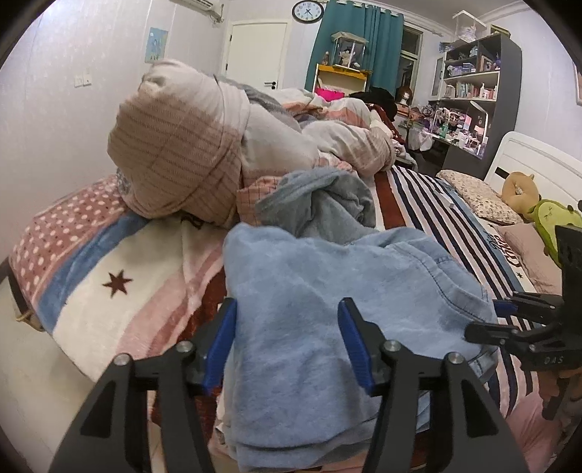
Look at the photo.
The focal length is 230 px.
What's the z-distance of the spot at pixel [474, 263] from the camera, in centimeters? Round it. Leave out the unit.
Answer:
48
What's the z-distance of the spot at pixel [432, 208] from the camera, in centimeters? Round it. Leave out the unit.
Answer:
77
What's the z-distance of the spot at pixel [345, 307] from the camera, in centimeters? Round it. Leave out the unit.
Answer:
11
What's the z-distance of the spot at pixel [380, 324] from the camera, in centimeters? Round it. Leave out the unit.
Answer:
16
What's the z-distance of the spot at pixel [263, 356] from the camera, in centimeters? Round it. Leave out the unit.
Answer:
10
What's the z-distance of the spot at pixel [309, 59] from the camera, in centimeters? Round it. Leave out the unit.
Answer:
232
